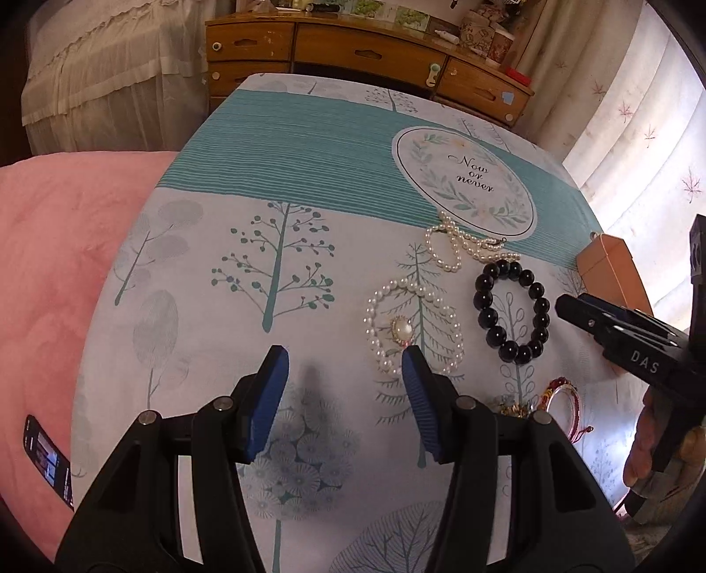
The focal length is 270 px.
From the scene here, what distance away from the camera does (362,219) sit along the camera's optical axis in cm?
21.6

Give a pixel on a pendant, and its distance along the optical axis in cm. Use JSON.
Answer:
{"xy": [402, 330], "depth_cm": 17.0}

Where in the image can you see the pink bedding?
[53,265]

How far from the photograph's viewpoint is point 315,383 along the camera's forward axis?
14.7 centimetres

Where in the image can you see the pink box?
[611,269]

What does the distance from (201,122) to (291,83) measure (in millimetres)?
848

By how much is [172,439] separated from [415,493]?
0.14 m

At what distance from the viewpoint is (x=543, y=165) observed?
1.258 ft

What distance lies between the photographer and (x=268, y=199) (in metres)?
0.21

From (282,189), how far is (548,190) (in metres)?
0.40

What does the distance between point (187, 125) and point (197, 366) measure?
1143mm

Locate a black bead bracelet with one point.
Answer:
[512, 311]

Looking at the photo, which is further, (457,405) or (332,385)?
(332,385)

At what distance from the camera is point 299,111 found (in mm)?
297

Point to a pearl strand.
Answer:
(459, 247)

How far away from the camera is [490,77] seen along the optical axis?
0.64 metres

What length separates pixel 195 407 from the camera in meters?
0.12

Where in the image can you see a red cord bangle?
(563, 408)

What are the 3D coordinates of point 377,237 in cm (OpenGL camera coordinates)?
(2.5, 3.0, -20.9)

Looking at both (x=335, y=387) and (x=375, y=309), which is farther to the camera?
(x=375, y=309)

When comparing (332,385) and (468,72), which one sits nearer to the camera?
(332,385)

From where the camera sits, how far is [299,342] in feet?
0.52

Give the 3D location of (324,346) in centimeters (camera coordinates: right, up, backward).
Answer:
(-1.3, -4.2, -15.9)
